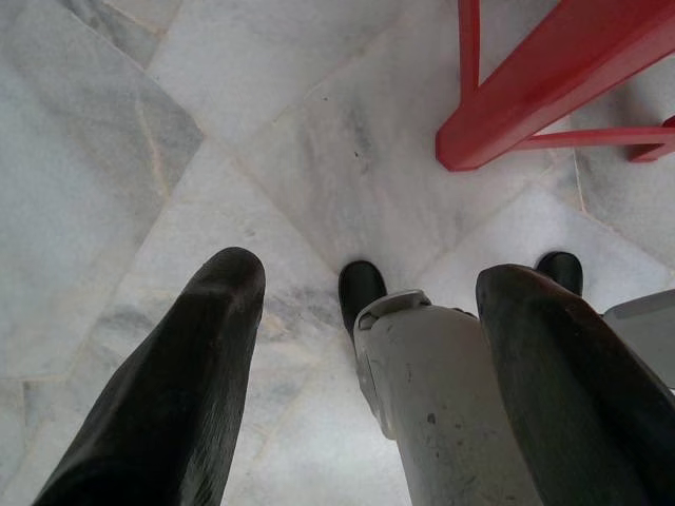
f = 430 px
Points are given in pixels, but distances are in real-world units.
I'd like to know the distance between the spot at pixel (593, 157) and the spot at pixel (197, 254).
Answer: ~61.2 cm
i need the depth for the spot at pixel (197, 254)
Answer: ~64.8 cm
In three-dimensional space, how far apart are the spot at pixel (46, 58) and the spot at pixel (70, 350)?
Answer: ~44.5 cm
Distance from camera to the spot at pixel (46, 58): does it exceed 200 cm?
Answer: nope
Estimate depth: the spot at pixel (70, 350).
Answer: ~66.3 cm
How far does the camera sit from the spot at pixel (487, 156)?
Answer: ~55.6 cm
